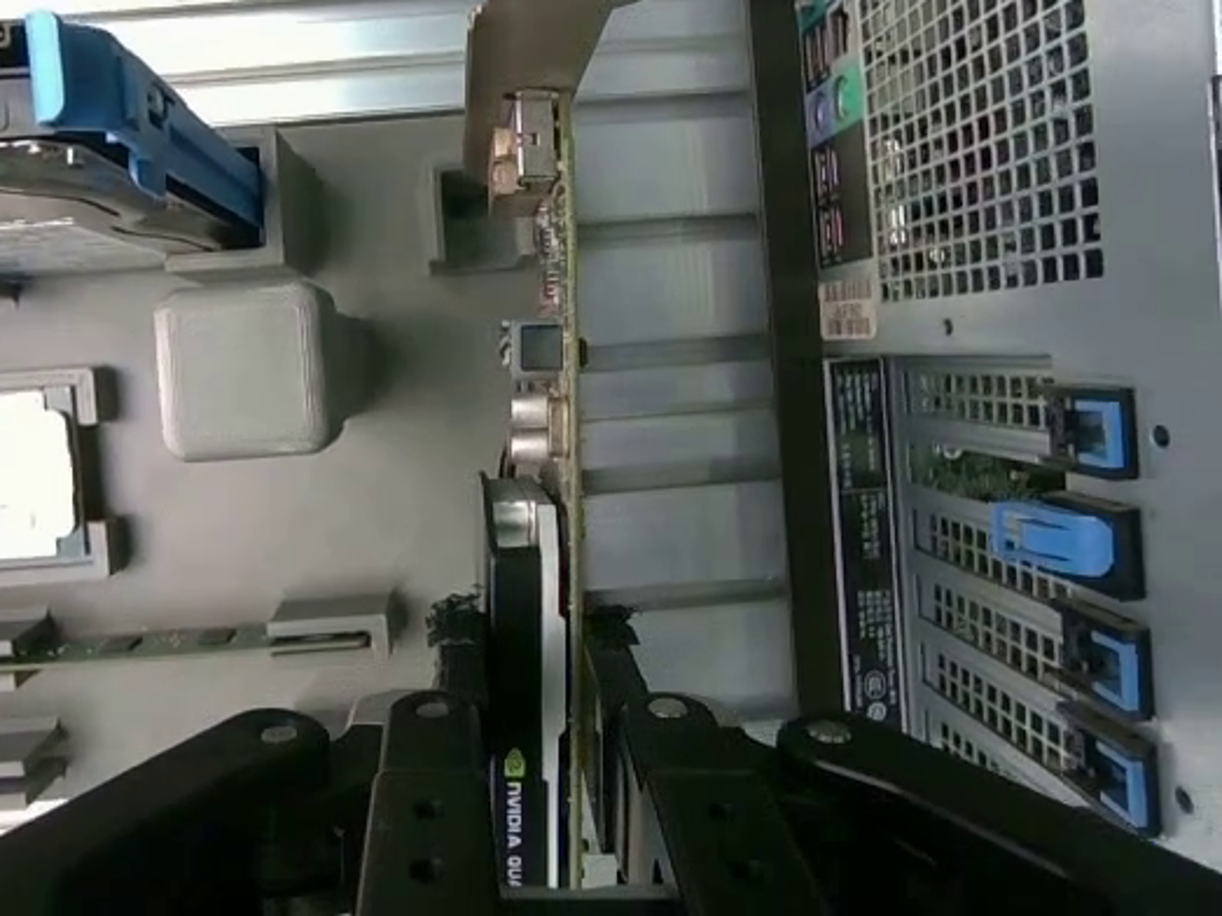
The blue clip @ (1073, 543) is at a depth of 0.161 m.
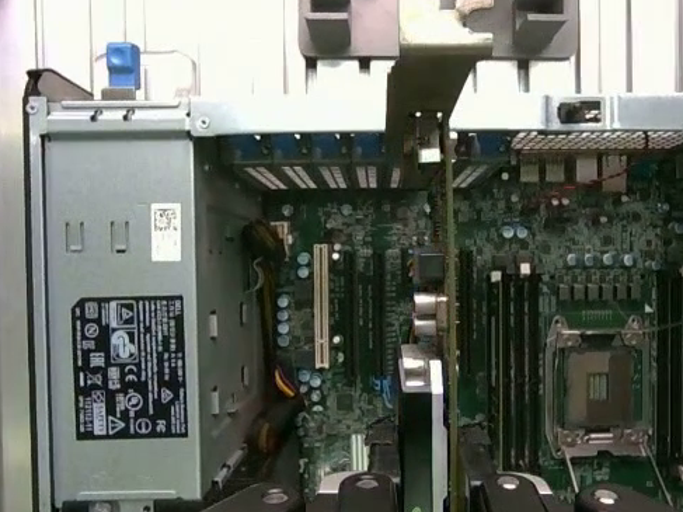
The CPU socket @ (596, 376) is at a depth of 0.395 m.
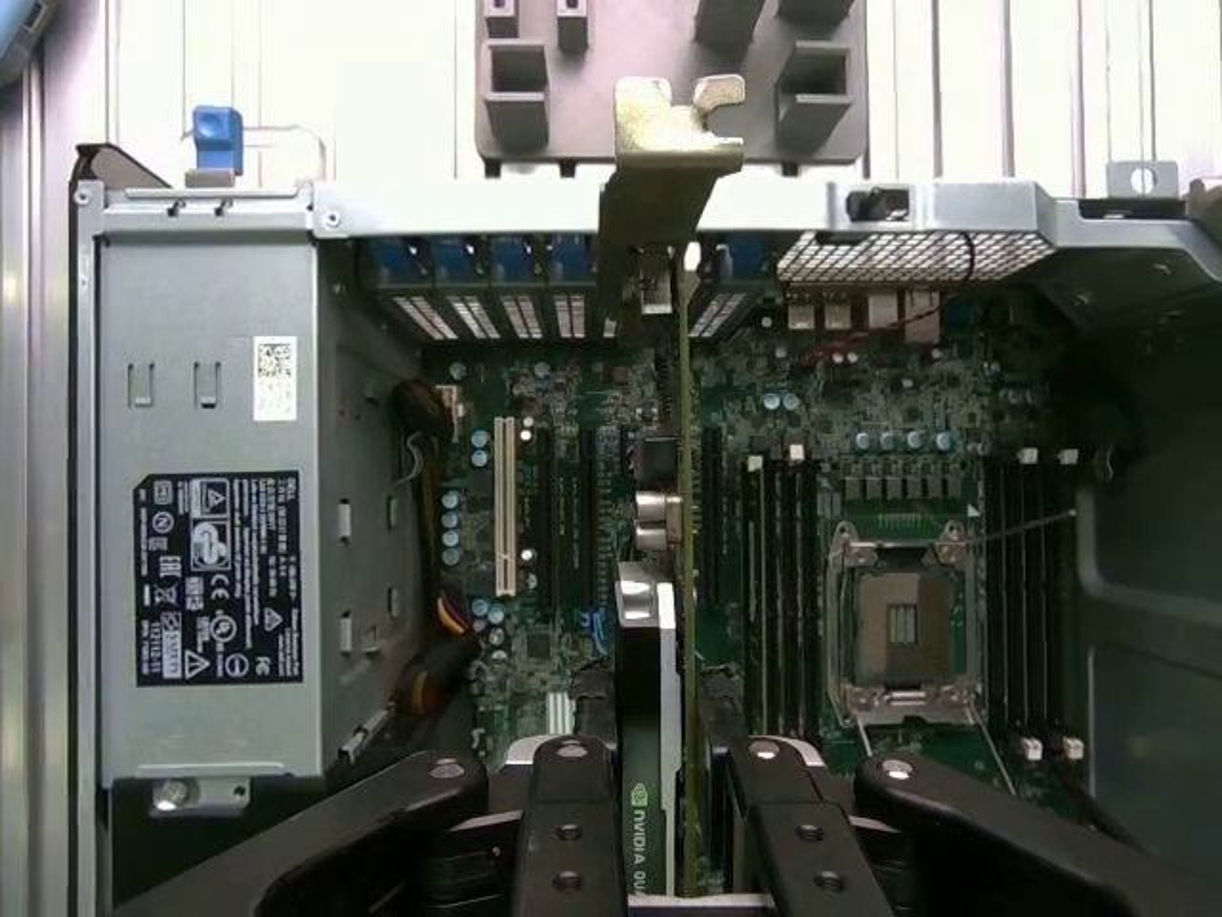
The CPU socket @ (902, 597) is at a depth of 0.374 m.
